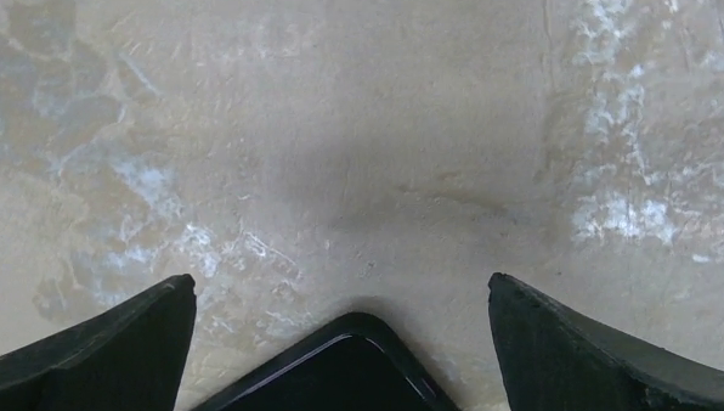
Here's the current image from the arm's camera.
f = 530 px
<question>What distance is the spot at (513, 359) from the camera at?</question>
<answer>Roughly 127 mm.</answer>
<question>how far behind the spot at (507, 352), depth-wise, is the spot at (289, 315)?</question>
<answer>64 mm more distance.</answer>
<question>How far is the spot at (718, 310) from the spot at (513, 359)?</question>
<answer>Straight line: 80 mm.</answer>
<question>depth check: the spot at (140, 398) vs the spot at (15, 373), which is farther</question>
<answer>The spot at (140, 398) is the more distant one.</answer>
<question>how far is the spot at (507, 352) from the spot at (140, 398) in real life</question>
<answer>Somewhere around 86 mm.</answer>
